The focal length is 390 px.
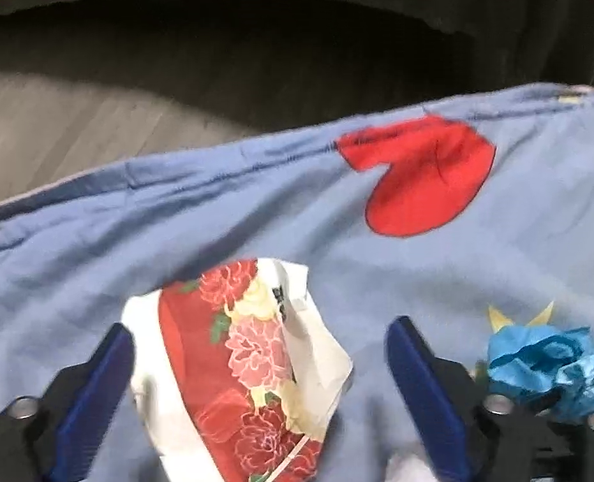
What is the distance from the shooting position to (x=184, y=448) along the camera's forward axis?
4.63 inches

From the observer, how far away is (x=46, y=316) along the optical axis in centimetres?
14.9

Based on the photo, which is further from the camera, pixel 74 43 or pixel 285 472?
pixel 74 43

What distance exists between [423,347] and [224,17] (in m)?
0.706

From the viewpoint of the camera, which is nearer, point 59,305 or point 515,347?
point 515,347

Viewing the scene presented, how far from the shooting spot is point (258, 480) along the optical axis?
0.113 meters

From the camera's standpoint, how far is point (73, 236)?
160 millimetres

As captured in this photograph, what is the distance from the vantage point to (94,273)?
159 mm

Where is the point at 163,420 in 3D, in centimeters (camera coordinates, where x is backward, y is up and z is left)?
(-12.2, -6.4, 4.5)

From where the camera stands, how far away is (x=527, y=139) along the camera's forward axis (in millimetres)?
203

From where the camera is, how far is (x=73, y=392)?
0.073 m

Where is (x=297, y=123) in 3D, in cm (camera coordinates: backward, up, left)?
(-51.4, 15.8, -0.2)

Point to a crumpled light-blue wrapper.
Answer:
(580,378)

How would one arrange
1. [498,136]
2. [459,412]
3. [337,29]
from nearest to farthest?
[459,412]
[498,136]
[337,29]

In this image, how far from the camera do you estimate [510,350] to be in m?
0.130

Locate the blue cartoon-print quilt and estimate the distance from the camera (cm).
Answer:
(198, 212), 17.0 cm

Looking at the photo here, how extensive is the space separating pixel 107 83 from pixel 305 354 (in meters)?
0.612

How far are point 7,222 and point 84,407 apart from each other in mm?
146

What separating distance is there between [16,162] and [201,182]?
51.0 centimetres
